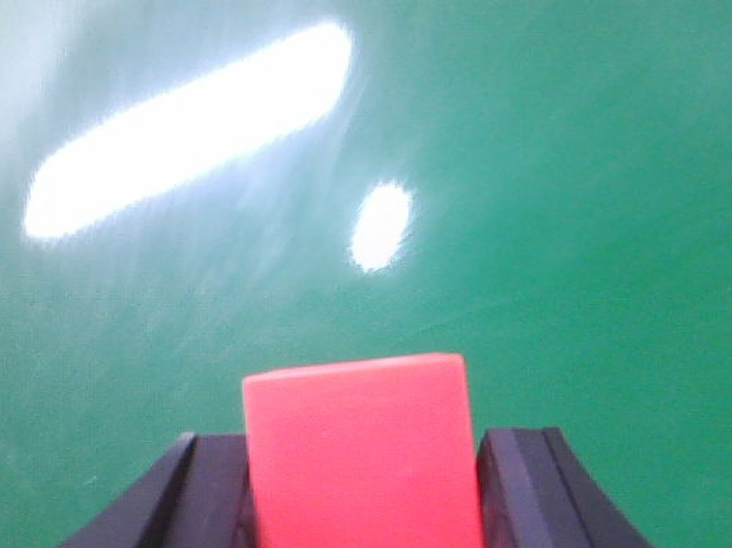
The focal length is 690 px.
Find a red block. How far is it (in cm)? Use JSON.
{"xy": [363, 466], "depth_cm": 10.6}
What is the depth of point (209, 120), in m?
0.388
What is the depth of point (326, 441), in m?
0.106
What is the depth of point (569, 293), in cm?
35.3
